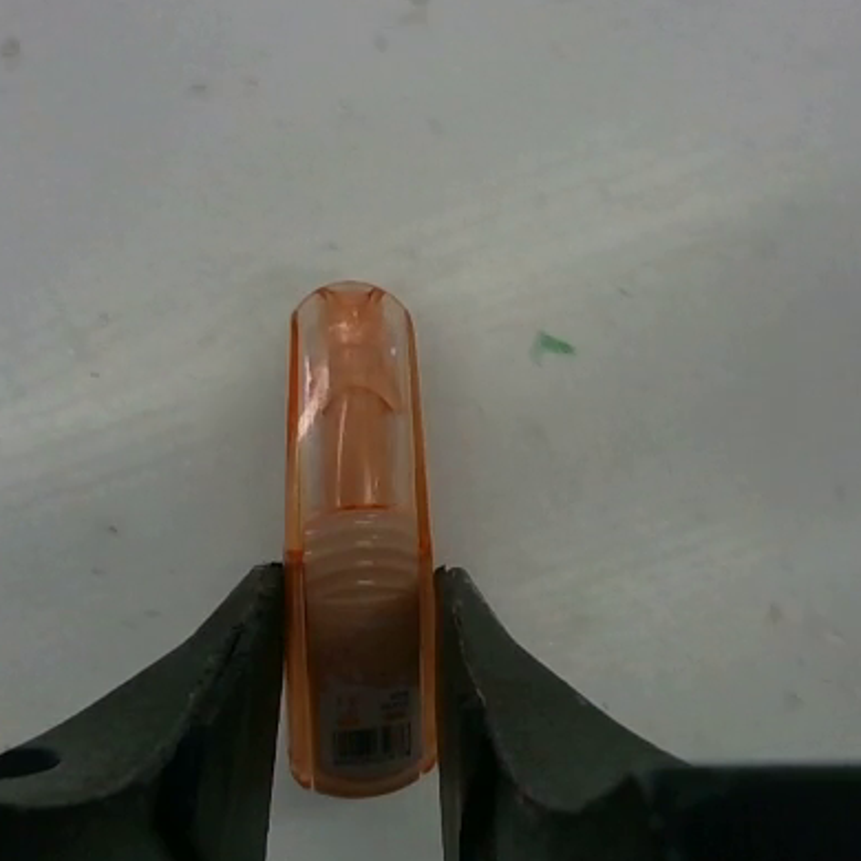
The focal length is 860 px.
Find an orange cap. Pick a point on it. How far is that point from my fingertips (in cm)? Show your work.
Where the fingertips would meet: pixel (374, 581), depth: about 14.8 cm
Orange cap: pixel (356, 411), depth: about 13.7 cm
Forward = object depth - fingertip depth = 13.7 - 14.8 = -1.1 cm
Right of the fingertips: about -0.2 cm
Down from the fingertips: about -2.9 cm
Straight-line distance = sqrt(forward^2 + right^2 + down^2) = sqrt((-1.1)^2 + (-0.2)^2 + (-2.9)^2) = 3.1 cm
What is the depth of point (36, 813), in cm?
4.2
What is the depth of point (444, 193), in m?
0.161
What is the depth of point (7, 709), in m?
0.164
